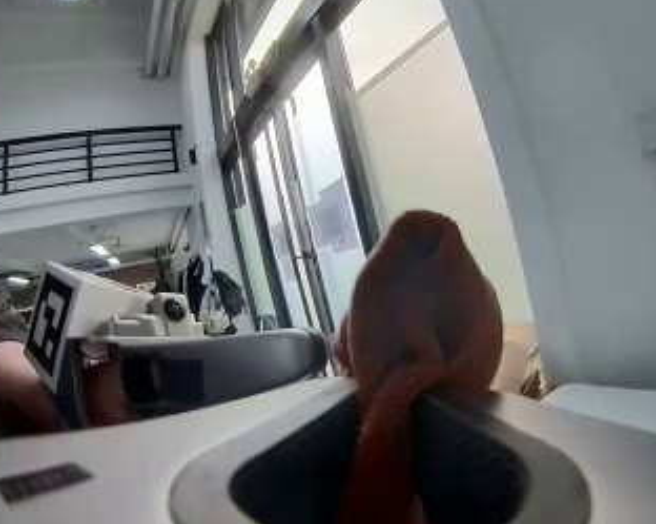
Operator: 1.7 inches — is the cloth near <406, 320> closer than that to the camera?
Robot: no
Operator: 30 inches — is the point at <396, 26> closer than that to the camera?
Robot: no
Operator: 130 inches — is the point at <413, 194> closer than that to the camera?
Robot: yes
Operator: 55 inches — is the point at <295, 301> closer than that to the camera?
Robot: no
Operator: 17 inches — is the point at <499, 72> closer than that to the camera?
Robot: no
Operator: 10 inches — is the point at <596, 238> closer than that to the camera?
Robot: no
